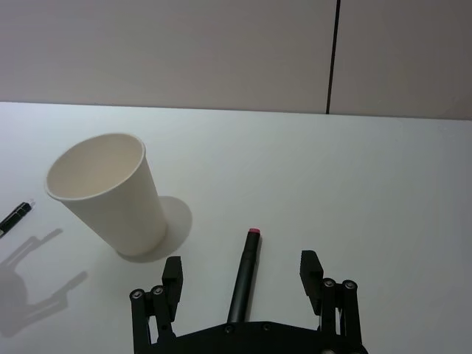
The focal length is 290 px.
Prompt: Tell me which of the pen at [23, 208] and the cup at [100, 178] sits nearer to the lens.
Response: the cup

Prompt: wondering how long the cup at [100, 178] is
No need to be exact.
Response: 13 cm

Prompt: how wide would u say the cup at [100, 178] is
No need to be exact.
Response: 8 cm

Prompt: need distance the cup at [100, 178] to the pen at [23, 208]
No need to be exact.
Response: 17 cm

